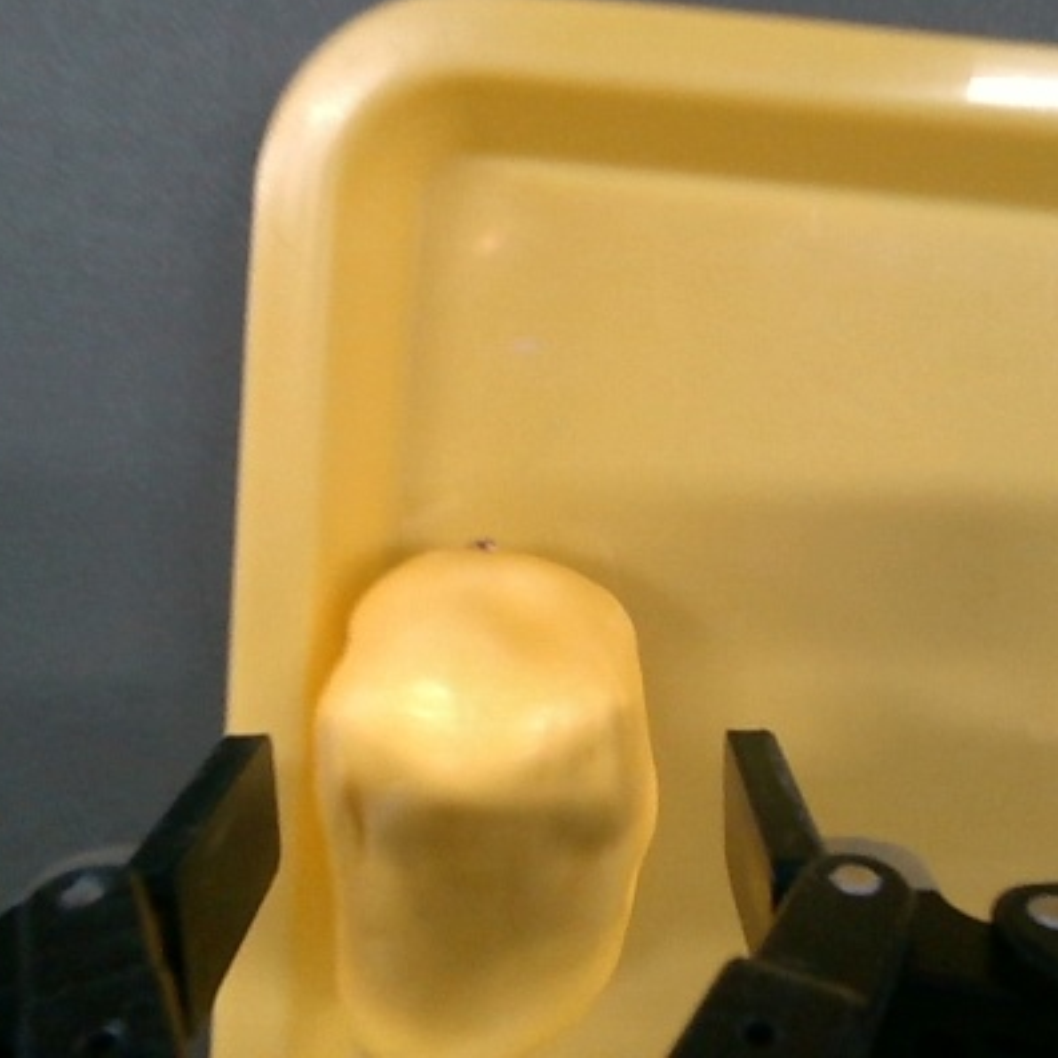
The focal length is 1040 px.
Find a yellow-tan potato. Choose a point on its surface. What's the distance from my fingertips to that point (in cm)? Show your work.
Where the fingertips would meet: at (500, 820), depth: about 16.4 cm
Yellow-tan potato: at (483, 792), depth: about 16.7 cm
Ahead = object depth - fingertip depth = 16.7 - 16.4 = 0.3 cm
Right of the fingertips: about -0.3 cm
Down from the fingertips: about -0.4 cm
Distance = sqrt(ahead^2 + right^2 + down^2) = sqrt(0.3^2 + (-0.3)^2 + (-0.4)^2) = 0.6 cm
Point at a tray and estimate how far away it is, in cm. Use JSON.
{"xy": [902, 449], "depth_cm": 21.5}
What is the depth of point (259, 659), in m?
0.187
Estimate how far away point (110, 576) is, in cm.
21.3
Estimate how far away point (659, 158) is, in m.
0.205
